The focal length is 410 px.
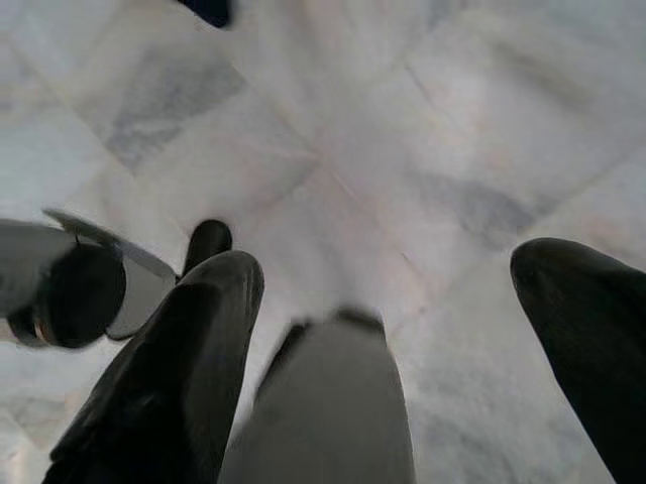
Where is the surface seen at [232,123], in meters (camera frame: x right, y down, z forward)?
(-0.144, -0.180, 0.643)

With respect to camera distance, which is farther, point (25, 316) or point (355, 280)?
point (355, 280)

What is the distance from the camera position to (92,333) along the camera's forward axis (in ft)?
0.98

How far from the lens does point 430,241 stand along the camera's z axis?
0.63 meters

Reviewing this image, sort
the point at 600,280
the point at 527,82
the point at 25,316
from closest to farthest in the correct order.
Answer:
the point at 600,280 → the point at 25,316 → the point at 527,82

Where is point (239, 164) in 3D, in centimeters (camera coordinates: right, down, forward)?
(-13.4, -11.5, 64.7)

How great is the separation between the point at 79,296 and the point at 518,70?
2.065ft

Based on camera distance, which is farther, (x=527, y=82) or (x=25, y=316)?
(x=527, y=82)

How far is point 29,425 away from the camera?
0.69m

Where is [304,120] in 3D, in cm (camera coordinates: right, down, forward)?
(-3.1, -18.2, 63.2)

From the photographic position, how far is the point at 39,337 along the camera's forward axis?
0.885 ft

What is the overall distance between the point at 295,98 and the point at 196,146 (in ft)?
0.57

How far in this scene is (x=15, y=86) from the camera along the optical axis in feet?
2.23

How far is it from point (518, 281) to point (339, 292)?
0.55 meters

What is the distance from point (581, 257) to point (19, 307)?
30.2 centimetres

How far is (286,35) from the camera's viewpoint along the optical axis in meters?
0.63

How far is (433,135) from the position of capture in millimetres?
617

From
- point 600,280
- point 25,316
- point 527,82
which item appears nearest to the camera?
point 600,280

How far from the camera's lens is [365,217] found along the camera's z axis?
63.6 centimetres

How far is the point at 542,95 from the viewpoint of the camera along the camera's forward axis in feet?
1.97

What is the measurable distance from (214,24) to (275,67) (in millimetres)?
117

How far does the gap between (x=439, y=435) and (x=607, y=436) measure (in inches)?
24.90

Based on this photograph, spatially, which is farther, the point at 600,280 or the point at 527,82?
the point at 527,82
